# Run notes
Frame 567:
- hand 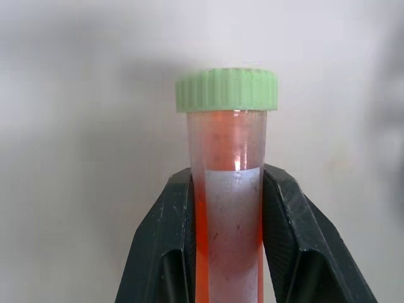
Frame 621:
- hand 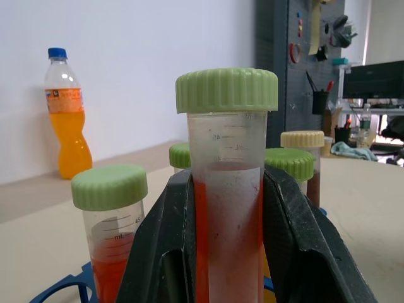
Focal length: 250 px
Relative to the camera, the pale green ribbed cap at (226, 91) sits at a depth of 71 millimetres.
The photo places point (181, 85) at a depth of 77 millimetres.
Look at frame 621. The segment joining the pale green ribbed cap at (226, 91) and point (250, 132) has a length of 15 millimetres.
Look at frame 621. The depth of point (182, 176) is 86 millimetres.
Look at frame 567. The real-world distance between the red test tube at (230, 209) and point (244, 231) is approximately 9 millimetres.
